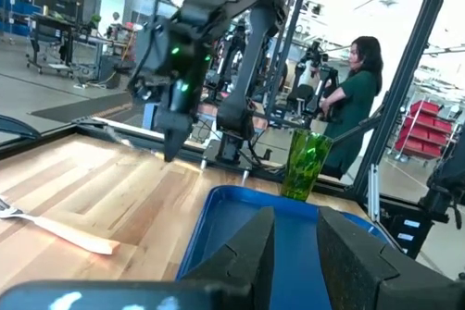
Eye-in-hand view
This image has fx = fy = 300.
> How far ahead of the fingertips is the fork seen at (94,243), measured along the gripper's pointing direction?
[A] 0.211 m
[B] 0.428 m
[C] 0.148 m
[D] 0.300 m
A
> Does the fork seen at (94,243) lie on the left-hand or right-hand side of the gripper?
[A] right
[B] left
B
